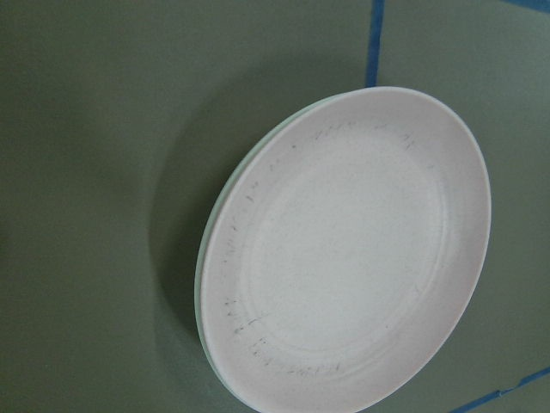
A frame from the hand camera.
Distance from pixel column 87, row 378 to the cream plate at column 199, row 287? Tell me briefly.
roughly 8.9 centimetres
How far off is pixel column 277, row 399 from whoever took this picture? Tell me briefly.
Estimated at 26.1 centimetres.
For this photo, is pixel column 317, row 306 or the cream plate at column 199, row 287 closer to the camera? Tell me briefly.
The cream plate at column 199, row 287.
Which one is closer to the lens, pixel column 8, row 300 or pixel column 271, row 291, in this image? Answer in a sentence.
Pixel column 8, row 300 is in front.
